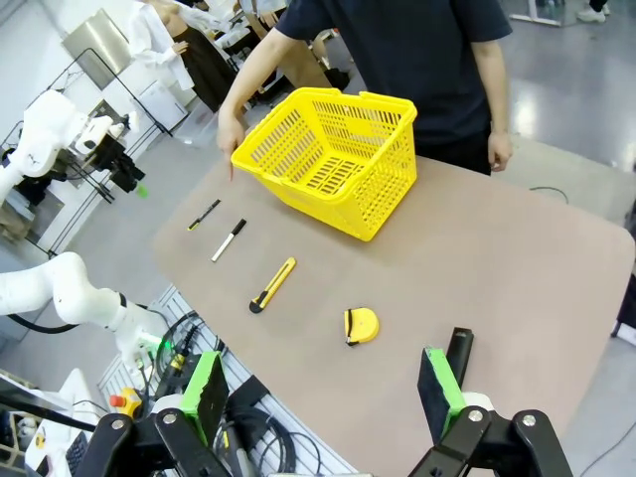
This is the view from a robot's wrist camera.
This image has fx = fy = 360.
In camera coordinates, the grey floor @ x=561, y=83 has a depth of 188 cm.
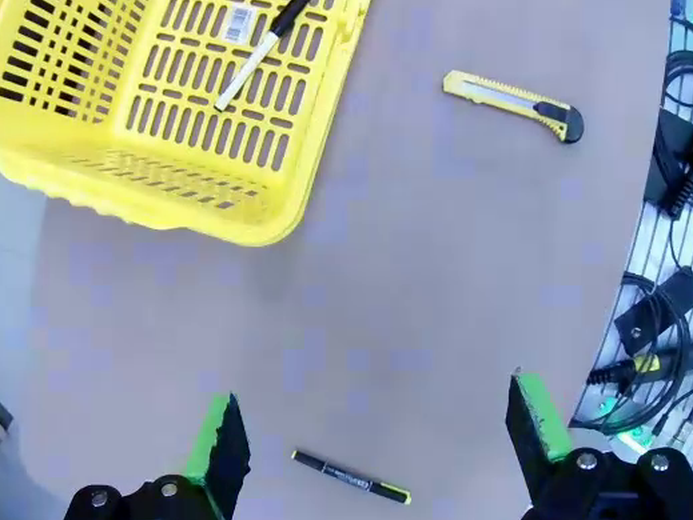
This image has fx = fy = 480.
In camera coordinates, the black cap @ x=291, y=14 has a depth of 40 cm.
